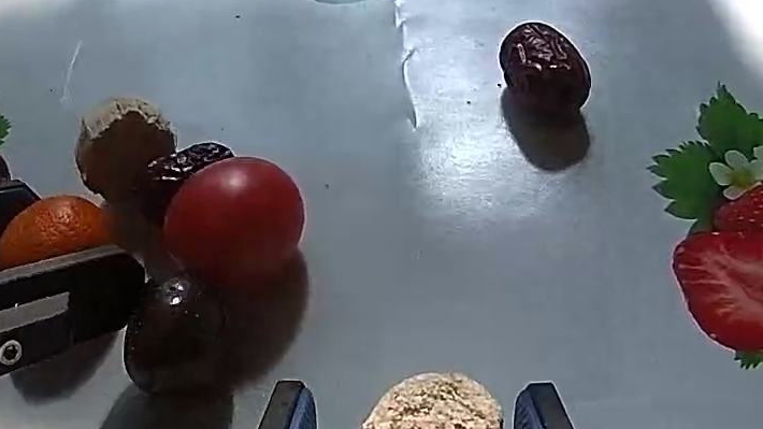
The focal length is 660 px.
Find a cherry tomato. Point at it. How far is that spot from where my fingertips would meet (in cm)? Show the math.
Where the fingertips would meet: at (414, 409), depth ≈ 12.9 cm
Cherry tomato: at (236, 219), depth ≈ 13.3 cm
Ahead = object depth − fingertip depth = 13.3 − 12.9 = 0.4 cm
Right of the fingertips ≈ -3.7 cm
Down from the fingertips ≈ -3.8 cm
Distance = √(ahead² + right² + down²) = √(0.4² + (-3.7)² + (-3.8)²) = 5.3 cm
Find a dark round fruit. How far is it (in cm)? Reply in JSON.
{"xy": [177, 331], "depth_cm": 12.6}
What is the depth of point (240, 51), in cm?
20.5
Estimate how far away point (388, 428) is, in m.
0.10
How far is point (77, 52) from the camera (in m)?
0.22
